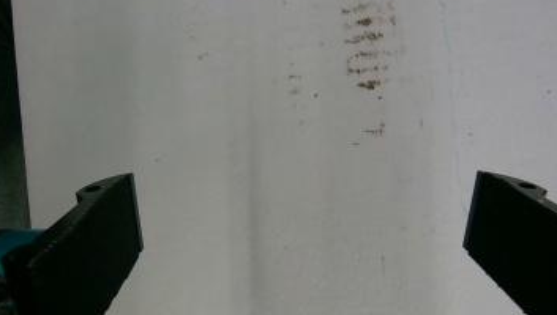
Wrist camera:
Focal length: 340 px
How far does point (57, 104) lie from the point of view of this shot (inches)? 8.8
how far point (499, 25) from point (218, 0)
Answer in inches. 8.2
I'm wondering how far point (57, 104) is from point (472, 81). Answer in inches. 11.6
